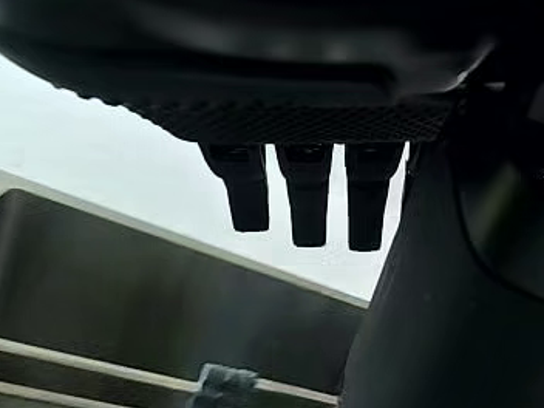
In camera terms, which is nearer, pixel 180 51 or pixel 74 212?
pixel 180 51

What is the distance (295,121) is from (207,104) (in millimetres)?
14

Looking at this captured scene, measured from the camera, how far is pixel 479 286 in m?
0.060

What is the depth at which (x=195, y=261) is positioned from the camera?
1.329 feet

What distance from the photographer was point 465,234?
0.196 ft

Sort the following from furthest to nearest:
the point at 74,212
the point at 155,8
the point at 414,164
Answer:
the point at 74,212
the point at 414,164
the point at 155,8

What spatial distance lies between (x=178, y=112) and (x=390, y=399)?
0.056m

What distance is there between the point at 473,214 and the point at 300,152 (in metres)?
0.067

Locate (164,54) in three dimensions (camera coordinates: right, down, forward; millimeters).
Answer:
(-12, -17, 58)

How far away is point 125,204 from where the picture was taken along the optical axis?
17.50 inches

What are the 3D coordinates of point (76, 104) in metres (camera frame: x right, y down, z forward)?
(-0.235, -0.120, 0.633)

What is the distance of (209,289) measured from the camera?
412 mm

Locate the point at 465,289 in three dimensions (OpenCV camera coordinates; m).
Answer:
(0.027, 0.012, 0.061)

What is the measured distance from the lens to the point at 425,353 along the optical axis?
65 mm

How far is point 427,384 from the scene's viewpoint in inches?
2.60

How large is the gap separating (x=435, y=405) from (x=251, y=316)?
0.367m

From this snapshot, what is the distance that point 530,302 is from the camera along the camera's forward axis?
2.25 inches

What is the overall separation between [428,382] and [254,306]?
36.4 centimetres

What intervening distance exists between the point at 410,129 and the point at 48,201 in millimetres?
354

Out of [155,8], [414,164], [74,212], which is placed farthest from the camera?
[74,212]

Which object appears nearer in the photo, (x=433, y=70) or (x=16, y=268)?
(x=433, y=70)

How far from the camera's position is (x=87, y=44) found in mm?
57

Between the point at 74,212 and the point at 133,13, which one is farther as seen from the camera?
the point at 74,212
